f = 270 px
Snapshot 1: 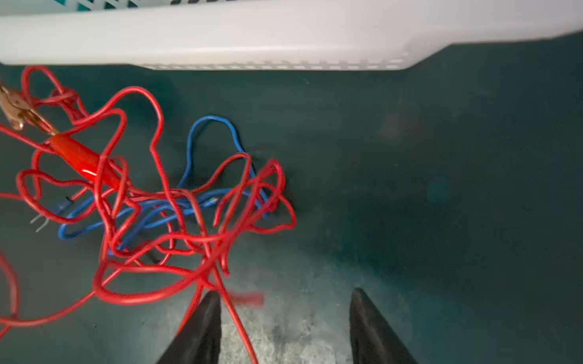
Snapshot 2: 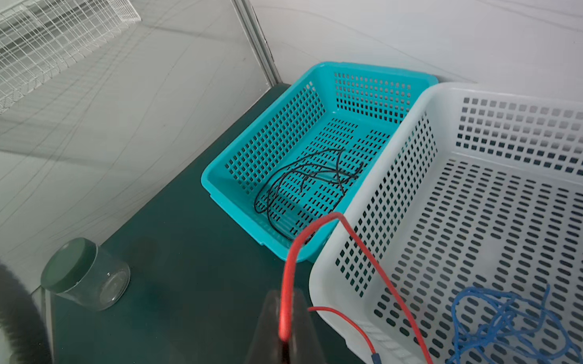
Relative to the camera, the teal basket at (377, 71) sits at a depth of 0.469 m.
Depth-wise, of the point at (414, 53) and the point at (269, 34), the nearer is the point at (414, 53).
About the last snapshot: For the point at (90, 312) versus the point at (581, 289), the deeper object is the point at (90, 312).
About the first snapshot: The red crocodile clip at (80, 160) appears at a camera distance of 0.150 m.
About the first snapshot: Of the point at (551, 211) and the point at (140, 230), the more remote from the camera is the point at (140, 230).
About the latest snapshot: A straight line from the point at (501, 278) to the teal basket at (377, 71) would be 0.335 m long.
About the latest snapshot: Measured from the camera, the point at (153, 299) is 0.481 m away.
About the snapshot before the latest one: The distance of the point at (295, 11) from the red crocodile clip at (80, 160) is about 0.151 m.
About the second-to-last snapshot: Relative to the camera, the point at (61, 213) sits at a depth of 0.208 m.
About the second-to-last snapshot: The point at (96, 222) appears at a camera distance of 0.202 m.
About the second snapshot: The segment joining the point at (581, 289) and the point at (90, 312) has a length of 0.719 m.
